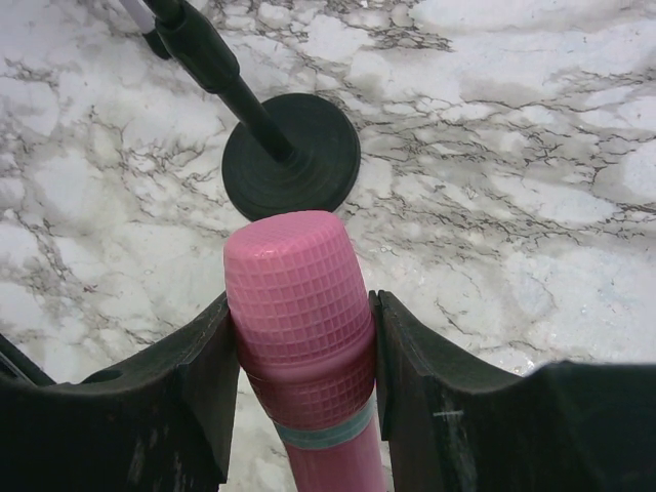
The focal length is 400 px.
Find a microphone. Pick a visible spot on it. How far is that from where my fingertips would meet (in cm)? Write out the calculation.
Where the fingertips would meet: at (315, 301), depth ≈ 14.9 cm
Microphone: at (294, 284), depth ≈ 10.6 cm
Ahead = object depth - fingertip depth = 10.6 - 14.9 = -4.3 cm
Right of the fingertips ≈ -0.4 cm
Down from the fingertips ≈ -1.0 cm
Distance = sqrt(ahead^2 + right^2 + down^2) = sqrt((-4.3)^2 + (-0.4)^2 + (-1.0)^2) = 4.4 cm
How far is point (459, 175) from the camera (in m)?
0.28
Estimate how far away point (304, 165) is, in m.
0.30
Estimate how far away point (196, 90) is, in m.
0.36
